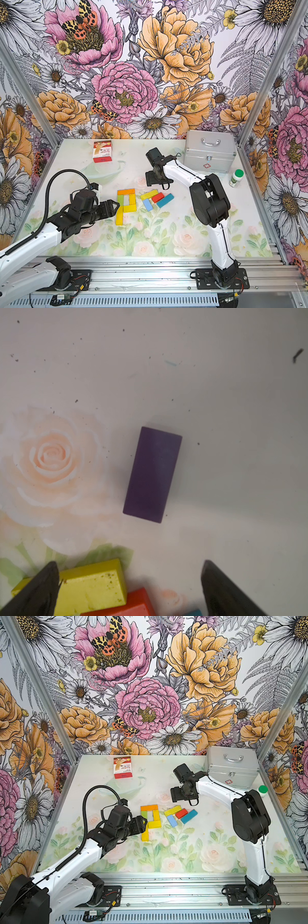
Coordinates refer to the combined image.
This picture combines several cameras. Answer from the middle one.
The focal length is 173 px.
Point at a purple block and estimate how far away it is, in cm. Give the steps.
Position in the image: (153, 474)
Edge pixels: (141, 518), (162, 431)
Size in pixels = √((162 − 141)² + (518 − 431)²) = 89 px
Real size ≈ 6.2 cm
Depth = focal length × real size / size in pixels = 173 × 6.2 / 89 = 12.1 cm
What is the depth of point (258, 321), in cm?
12.6
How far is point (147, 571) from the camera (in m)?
0.148
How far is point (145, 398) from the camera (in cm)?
13.5
